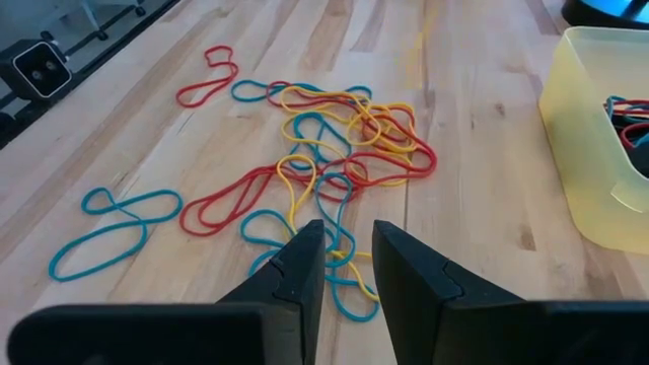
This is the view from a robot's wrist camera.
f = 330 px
Question: Which is closer to where the photo was taken from, the point at (151, 213) or the point at (367, 121)?
Answer: The point at (151, 213)

Question: distance from camera to the point at (104, 264)?
Answer: ~22.3 cm

Question: How far would I have to move to get from the point at (131, 210) to the point at (91, 258) in a straight line?
Answer: ~4.2 cm

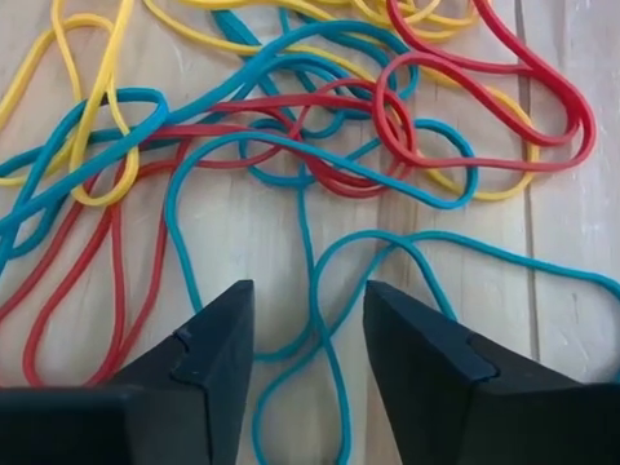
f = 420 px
Question: Which is closer to where the photo was taken from, the point at (29, 277) or the point at (282, 88)?
Answer: The point at (29, 277)

Question: distance from camera to the point at (168, 346)?
Answer: ~6.8 cm

Question: How far would I have to move to get from the point at (282, 88) to the point at (85, 226) in a straight line?
Answer: ~7.3 cm

